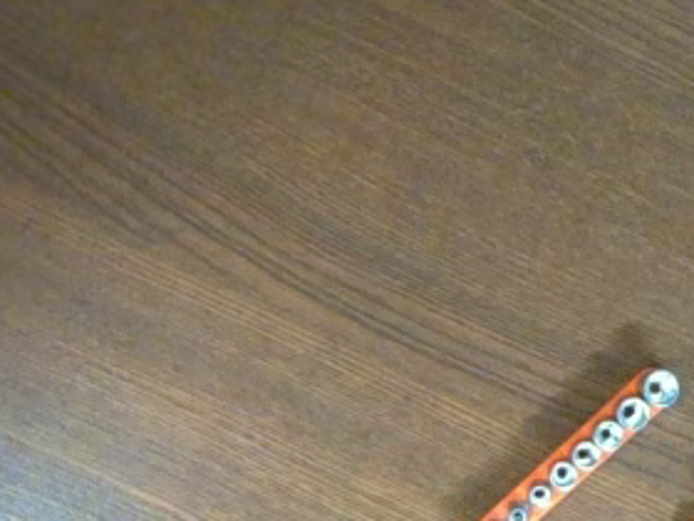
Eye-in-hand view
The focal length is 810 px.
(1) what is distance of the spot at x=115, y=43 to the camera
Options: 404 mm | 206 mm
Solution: 404 mm
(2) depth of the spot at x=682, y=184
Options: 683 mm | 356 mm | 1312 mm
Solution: 356 mm
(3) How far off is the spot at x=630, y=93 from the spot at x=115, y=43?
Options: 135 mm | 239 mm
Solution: 239 mm
